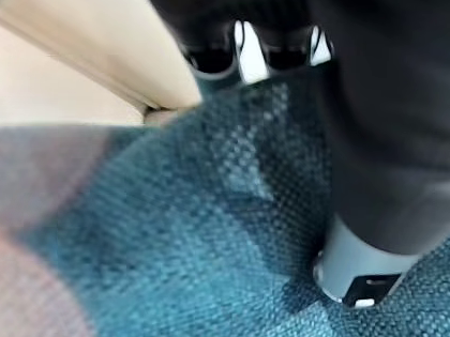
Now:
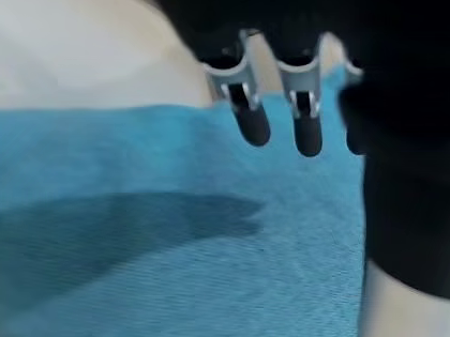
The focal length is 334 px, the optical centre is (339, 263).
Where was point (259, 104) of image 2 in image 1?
moved
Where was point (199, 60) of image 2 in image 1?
on the gripper
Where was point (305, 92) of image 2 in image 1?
moved
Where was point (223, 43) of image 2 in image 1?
on the gripper
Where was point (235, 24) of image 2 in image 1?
on the gripper
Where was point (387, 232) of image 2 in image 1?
on the gripper
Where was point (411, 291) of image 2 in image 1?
on the gripper
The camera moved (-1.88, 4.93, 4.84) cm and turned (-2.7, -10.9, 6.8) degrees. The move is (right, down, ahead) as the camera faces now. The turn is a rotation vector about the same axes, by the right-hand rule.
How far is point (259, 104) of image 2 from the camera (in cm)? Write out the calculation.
In image 1: it moved, so can't triangulate
Depth ≈ 15.3 cm
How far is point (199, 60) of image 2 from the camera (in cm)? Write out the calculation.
In image 1: it moves with the camera, so can't triangulate
Depth ≈ 10.4 cm
